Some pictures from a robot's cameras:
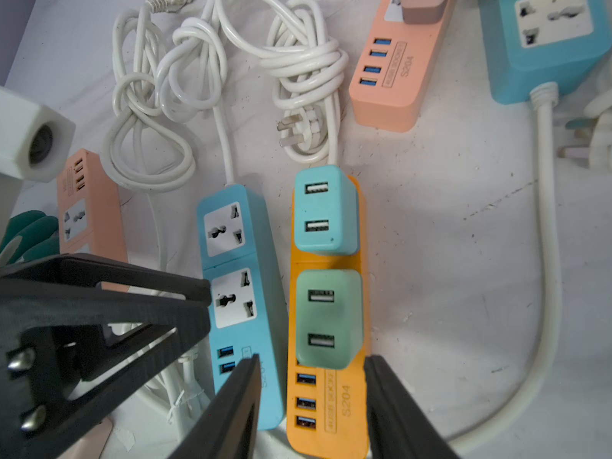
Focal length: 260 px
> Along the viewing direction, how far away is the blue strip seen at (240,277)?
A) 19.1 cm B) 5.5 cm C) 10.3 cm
A
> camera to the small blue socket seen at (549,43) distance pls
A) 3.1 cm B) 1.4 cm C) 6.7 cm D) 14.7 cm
D
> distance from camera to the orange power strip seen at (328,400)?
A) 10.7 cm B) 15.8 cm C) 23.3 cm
B
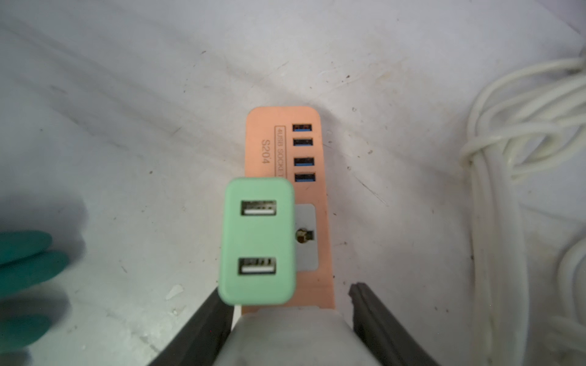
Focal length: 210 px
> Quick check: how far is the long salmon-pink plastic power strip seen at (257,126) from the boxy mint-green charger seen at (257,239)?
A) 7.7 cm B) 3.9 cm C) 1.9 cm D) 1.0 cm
A
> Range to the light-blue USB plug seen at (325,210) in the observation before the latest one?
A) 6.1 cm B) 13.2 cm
B
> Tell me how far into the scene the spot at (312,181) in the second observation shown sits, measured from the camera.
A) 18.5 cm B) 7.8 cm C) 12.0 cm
C
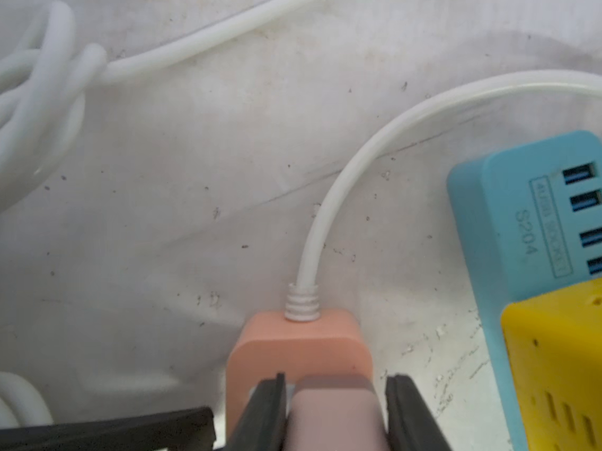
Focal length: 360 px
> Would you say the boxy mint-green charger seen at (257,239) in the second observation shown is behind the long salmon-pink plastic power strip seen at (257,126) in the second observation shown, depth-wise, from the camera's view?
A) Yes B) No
B
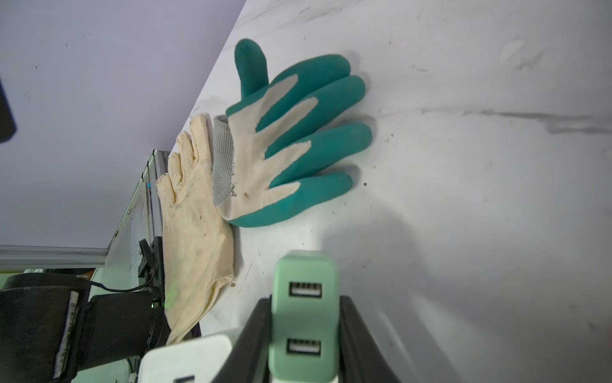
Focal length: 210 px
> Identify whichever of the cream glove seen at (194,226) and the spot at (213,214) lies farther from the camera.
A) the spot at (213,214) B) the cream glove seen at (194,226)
B
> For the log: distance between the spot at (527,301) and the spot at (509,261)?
1.3 cm
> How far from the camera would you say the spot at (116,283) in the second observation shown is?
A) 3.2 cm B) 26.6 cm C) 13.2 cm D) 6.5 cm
C
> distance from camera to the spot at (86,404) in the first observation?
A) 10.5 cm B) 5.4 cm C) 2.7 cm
A
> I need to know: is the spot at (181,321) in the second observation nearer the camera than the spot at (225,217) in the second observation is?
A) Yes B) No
B
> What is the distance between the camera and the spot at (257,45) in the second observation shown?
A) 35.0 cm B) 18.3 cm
B
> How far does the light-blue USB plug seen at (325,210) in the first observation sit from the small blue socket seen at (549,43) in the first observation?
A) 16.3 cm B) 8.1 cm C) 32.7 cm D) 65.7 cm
A
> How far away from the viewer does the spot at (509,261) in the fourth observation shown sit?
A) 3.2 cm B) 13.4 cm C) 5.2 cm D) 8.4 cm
D
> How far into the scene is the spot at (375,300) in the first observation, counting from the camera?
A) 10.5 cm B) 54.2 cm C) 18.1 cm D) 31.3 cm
C
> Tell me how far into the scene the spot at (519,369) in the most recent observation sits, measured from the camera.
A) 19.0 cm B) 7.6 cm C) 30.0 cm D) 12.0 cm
B
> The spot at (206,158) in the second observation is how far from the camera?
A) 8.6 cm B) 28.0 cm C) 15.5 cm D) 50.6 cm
C
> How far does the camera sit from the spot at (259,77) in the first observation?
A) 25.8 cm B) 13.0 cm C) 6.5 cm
A
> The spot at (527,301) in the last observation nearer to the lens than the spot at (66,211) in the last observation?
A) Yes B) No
A
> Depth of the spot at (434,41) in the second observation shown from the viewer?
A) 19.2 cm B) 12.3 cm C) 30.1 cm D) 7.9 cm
A
